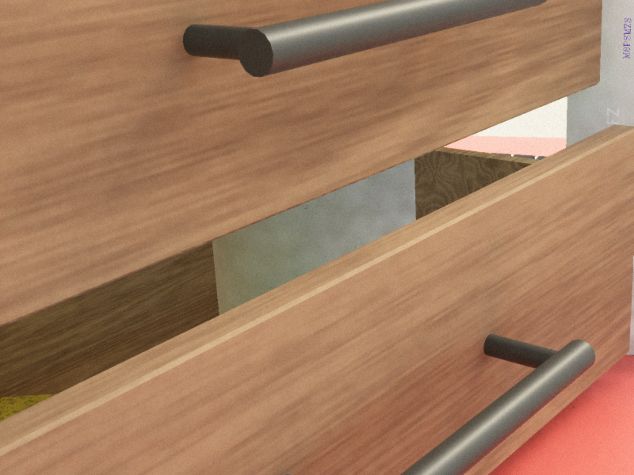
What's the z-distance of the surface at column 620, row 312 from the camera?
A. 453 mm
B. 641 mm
A

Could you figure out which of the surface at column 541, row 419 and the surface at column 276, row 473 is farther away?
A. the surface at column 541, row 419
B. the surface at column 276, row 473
A

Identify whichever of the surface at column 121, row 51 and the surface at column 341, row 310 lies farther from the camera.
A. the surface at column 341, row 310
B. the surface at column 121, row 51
A

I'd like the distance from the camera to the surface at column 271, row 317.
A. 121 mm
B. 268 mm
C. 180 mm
B

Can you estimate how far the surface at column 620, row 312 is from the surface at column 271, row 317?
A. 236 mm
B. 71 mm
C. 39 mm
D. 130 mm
A

